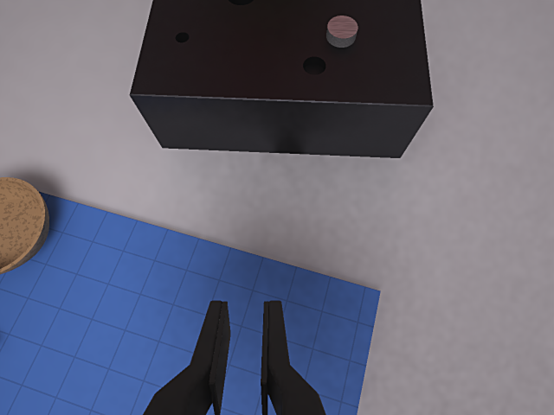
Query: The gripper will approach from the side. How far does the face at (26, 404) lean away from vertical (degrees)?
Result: 90°
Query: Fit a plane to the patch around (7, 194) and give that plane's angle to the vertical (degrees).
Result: 30°
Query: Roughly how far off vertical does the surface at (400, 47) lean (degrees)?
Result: 90°
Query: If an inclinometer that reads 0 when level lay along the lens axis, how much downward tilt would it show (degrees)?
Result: 69°
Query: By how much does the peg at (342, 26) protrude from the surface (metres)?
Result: 0.006 m
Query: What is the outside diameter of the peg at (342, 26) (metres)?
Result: 0.016 m
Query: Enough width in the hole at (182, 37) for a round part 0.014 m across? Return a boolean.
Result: False
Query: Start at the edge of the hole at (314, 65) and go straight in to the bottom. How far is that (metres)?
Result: 0.005 m
